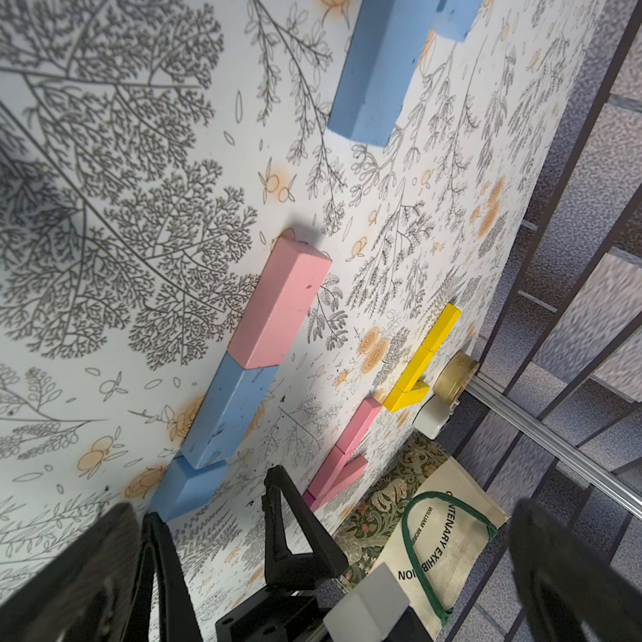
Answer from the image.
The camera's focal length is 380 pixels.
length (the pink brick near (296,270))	61 mm.
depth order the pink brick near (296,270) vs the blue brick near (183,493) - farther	The blue brick.
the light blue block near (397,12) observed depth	136 mm.
